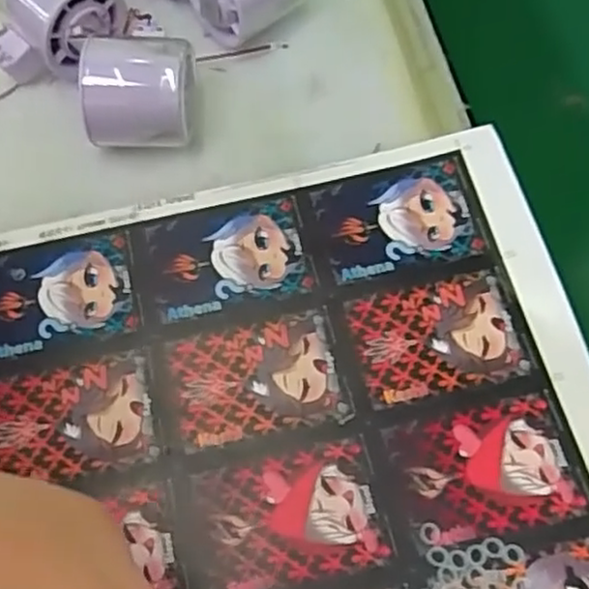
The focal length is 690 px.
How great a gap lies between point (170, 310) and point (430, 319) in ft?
0.434

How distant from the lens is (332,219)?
0.376 m

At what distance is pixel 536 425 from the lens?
33.4cm

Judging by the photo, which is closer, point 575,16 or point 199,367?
point 199,367

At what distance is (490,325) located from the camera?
0.353 m

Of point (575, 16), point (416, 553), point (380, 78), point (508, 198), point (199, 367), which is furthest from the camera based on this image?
point (575, 16)

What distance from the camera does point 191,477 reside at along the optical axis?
0.318 m

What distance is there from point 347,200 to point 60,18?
19.0 cm

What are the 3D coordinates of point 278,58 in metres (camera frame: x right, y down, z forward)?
(-0.010, -0.147, 0.427)

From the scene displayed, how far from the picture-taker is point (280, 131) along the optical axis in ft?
1.307

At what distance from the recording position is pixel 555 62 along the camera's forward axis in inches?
56.45

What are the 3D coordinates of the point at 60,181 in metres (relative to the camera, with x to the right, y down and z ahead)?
(-0.132, -0.064, 0.384)

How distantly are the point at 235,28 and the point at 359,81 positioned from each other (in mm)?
81

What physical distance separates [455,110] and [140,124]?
18.4 centimetres

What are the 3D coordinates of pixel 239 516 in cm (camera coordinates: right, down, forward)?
(-2.5, 10.1, 31.4)

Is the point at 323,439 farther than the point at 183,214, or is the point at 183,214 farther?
the point at 183,214

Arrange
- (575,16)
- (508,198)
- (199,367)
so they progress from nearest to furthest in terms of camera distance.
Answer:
1. (199,367)
2. (508,198)
3. (575,16)

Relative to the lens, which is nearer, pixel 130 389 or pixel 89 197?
pixel 130 389

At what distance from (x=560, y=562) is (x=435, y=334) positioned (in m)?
0.114

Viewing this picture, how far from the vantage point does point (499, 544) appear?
30.9cm

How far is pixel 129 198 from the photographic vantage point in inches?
14.86

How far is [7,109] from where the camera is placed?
1.317 feet

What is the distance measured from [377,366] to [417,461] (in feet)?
0.160
